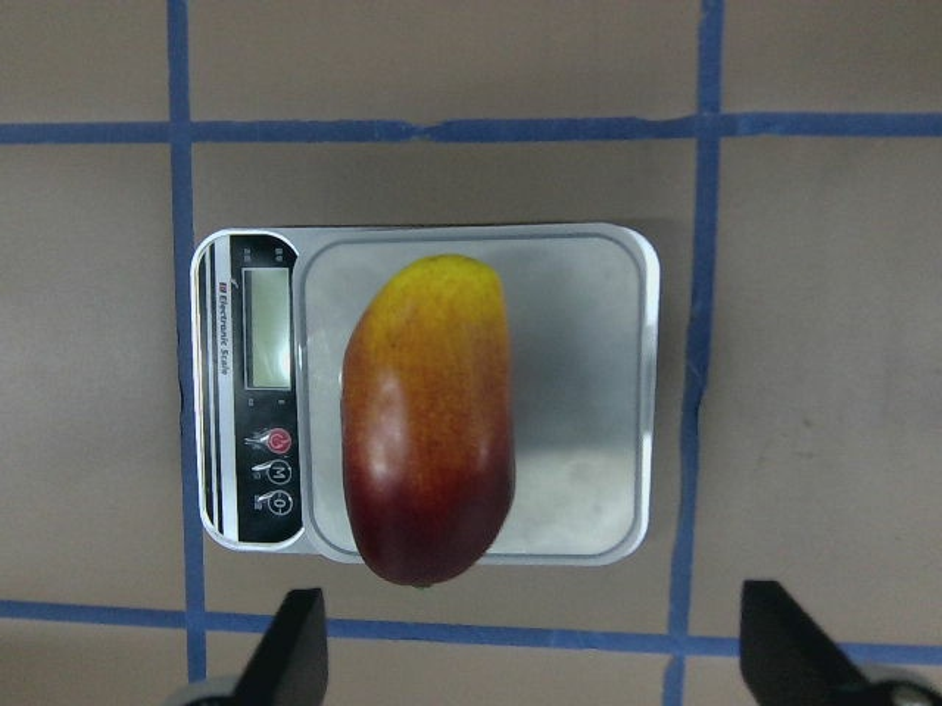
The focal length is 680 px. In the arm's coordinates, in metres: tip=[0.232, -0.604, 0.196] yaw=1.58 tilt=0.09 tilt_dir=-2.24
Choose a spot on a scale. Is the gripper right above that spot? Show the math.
Scale: at (280, 294)
Spot straight below the gripper: (527, 470)
Error right in the picture ≈ -0.109 m
Error up in the picture ≈ 0.078 m
Picture right, in the arm's axes = (cos(yaw), sin(yaw)) = (cos(1.58), sin(1.58)) = (-0.009, 1.000)
Picture up, in the arm's axes = (-sin(yaw), cos(yaw)) = (-1.000, -0.009)
Move = error right × picture right + error up × picture up = -0.109 × (-0.009, 1.000) + 0.078 × (-1.000, -0.009) = (-0.077, -0.110) m
Target = tip + move = (0.232, -0.604) + (-0.077, -0.110) = (0.155, -0.714) m
Distance to move = √((-0.077)² + (-0.110)²) = 0.134 m
Lined up (within 0.02 m)? 0.134 ≥ 0.02, so no
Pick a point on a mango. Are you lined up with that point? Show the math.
Mango: at (427, 419)
Spot straight below the gripper: (527, 470)
Error right in the picture ≈ -0.033 m
Error up in the picture ≈ 0.033 m
Picture right, in the arm's axes = (cos(yaw), sin(yaw)) = (cos(1.58), sin(1.58)) = (-0.009, 1.000)
Picture up, in the arm's axes = (-sin(yaw), cos(yaw)) = (-1.000, -0.009)
Move = error right × picture right + error up × picture up = -0.033 × (-0.009, 1.000) + 0.033 × (-1.000, -0.009) = (-0.033, -0.033) m
Target = tip + move = (0.232, -0.604) + (-0.033, -0.033) = (0.199, -0.637) m
Distance to move = √((-0.033)² + (-0.033)²) = 0.047 m
Lined up (within 0.02 m)? 0.047 ≥ 0.02, so no
